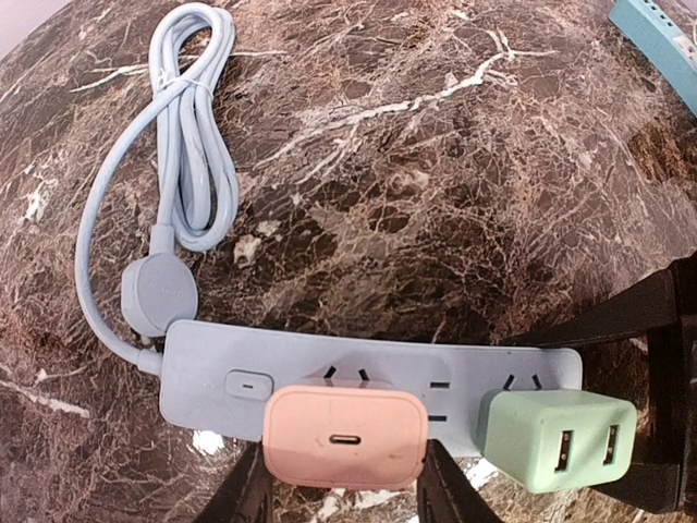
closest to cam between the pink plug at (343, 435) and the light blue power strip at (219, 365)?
pink plug
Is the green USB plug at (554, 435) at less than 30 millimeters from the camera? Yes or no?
no
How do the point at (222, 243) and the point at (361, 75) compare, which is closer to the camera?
point at (222, 243)
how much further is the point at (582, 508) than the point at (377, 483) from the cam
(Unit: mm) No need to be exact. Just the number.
50
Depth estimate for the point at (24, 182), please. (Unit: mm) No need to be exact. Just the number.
194
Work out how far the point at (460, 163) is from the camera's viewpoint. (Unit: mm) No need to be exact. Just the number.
186
